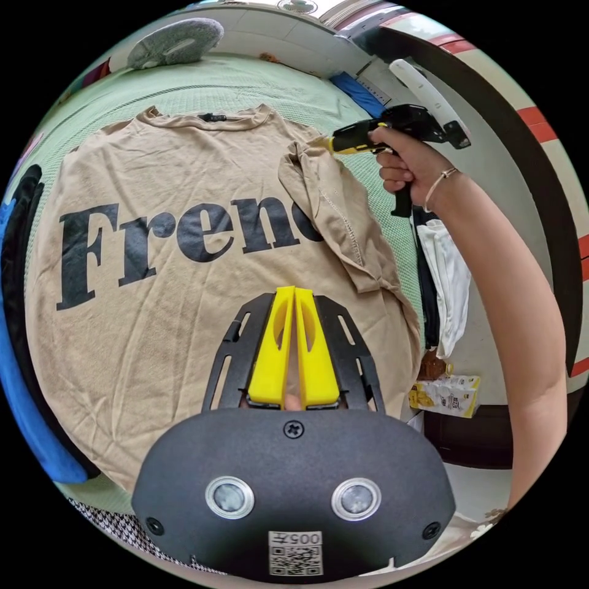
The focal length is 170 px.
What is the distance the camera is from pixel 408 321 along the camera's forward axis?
269 mm

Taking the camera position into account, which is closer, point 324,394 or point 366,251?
point 324,394

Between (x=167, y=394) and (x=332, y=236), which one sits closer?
(x=167, y=394)

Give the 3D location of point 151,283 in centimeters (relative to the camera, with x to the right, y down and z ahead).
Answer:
(-12.8, -1.3, 12.0)

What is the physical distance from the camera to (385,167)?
0.16m

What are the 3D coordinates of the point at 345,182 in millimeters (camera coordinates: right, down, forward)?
(80, -187, 234)

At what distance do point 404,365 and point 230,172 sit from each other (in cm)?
39.6

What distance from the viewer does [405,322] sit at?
267 mm

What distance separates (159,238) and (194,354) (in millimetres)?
113

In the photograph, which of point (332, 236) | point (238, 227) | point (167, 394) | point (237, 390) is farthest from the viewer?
point (332, 236)

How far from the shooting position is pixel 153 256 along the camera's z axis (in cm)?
12.2

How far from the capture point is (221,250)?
0.507ft

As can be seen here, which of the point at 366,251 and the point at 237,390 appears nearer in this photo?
the point at 237,390

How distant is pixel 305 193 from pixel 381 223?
162mm

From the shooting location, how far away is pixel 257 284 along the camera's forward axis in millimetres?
167

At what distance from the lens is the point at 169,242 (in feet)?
0.43

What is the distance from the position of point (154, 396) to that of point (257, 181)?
0.26m

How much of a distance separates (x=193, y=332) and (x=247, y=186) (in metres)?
0.17

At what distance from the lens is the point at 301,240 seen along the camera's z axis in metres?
0.20

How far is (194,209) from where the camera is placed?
0.14 meters

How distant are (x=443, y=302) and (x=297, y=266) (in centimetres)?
33.9

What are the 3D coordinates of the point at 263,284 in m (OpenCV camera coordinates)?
(-0.032, -0.014, 0.170)

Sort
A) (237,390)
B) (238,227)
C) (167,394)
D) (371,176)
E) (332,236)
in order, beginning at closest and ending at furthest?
(237,390), (167,394), (238,227), (332,236), (371,176)
